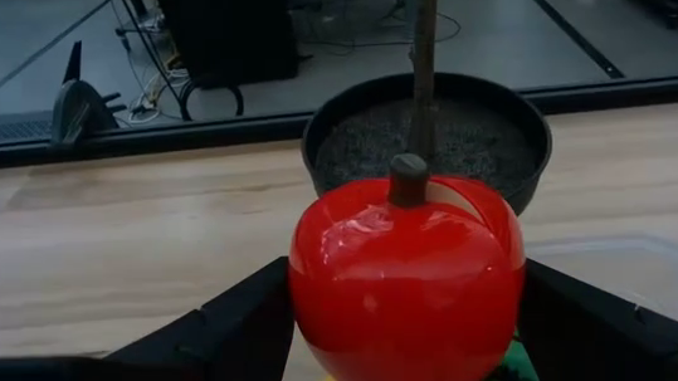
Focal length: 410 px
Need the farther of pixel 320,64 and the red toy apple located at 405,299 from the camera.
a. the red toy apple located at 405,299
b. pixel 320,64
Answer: b.
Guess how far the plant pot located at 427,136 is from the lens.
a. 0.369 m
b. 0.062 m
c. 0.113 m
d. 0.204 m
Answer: d.
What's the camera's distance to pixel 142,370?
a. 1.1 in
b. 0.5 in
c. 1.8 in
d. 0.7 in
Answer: c.
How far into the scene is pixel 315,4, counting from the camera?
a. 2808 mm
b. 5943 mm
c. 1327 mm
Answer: a.
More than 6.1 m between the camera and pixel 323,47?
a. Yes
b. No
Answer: b.
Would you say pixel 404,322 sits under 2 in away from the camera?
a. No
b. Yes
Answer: a.
